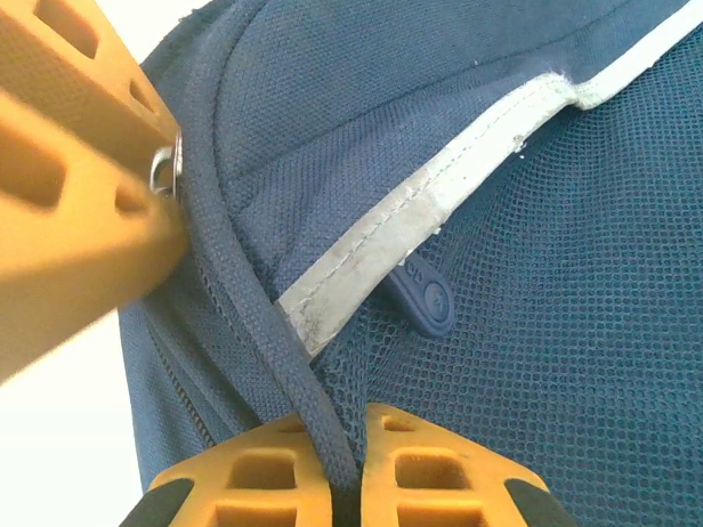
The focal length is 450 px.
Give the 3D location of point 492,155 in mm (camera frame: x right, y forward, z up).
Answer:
(37, 115, 28)

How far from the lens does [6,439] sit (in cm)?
22.0

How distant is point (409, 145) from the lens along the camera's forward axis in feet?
0.34

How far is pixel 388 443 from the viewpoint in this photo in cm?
7.4

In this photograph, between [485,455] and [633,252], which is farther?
[633,252]

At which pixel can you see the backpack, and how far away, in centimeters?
(532, 370), 12.1 centimeters

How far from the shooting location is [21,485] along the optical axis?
0.21 m

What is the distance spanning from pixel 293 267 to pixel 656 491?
0.10 metres

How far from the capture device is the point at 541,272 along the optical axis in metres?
0.14

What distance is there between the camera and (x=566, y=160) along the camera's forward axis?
5.95 inches

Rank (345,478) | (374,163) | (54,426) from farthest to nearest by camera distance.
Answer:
(54,426) → (374,163) → (345,478)

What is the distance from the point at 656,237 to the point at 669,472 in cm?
7.0

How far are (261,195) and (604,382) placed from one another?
0.10m

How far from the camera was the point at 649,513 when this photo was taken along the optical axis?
10.1 centimetres

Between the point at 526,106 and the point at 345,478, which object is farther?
the point at 526,106

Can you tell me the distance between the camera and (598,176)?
15.0 cm

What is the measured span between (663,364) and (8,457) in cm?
27.8

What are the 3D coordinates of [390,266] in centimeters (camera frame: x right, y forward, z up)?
(0.8, 9.0, -0.1)
